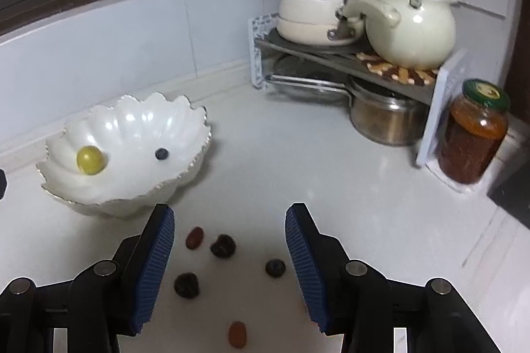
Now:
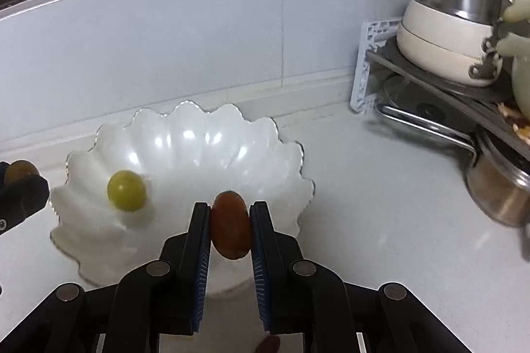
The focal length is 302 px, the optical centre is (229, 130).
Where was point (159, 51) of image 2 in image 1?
[102, 62]
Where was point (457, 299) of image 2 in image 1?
[347, 197]
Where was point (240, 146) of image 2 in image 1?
[167, 119]
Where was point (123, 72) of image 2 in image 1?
[79, 81]
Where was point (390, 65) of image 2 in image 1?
[272, 46]
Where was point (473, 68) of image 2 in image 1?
[330, 32]
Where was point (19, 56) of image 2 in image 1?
[2, 77]
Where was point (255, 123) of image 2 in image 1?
[174, 101]
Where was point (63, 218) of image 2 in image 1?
[49, 181]
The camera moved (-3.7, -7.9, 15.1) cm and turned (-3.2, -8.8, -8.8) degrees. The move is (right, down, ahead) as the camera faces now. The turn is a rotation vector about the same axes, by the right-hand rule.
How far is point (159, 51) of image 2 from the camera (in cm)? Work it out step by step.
In image 1: (102, 62)
Lens distortion: too large to triangulate
Depth by eye ≈ 39.9 cm
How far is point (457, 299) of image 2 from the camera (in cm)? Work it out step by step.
In image 1: (347, 197)
Lens distortion: too large to triangulate
Depth by eye ≈ 21.0 cm
